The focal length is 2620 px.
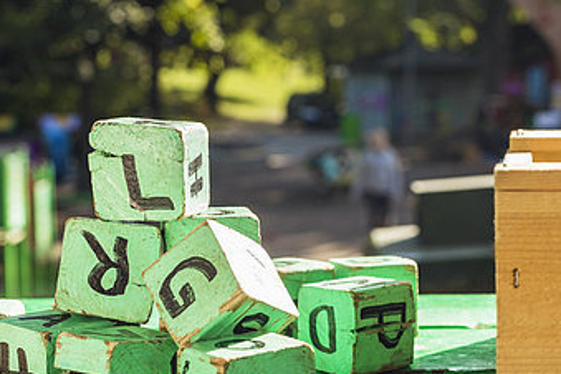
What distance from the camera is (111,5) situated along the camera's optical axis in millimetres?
38016

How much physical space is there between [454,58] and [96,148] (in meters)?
73.8

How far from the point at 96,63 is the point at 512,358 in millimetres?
42221

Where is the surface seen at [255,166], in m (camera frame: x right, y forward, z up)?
(-0.68, 71.79, 0.57)

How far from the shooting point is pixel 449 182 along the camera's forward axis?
75.7 feet

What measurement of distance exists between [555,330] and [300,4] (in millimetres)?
68472

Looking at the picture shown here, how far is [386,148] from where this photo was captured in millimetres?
32661

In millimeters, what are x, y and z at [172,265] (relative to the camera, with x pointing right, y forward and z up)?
(-236, 5758, -173)

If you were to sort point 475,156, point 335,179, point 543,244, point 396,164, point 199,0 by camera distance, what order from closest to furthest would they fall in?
point 543,244
point 396,164
point 199,0
point 335,179
point 475,156

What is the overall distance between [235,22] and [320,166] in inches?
486

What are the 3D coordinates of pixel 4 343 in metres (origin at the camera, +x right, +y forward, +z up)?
(-0.66, 6.25, -0.37)

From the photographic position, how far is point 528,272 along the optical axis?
518 centimetres

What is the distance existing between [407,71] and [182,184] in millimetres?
66273

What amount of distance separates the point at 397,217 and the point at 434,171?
1778 centimetres

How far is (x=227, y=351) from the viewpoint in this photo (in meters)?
5.44

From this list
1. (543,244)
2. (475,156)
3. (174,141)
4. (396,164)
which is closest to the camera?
(543,244)

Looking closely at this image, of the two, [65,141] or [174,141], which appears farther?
[65,141]

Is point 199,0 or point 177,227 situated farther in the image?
point 199,0

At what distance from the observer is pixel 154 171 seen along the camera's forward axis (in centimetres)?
607

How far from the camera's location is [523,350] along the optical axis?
528cm

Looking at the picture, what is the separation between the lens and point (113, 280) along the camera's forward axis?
6.13 metres

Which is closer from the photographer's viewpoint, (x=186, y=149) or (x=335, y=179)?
(x=186, y=149)

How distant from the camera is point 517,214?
5143 millimetres
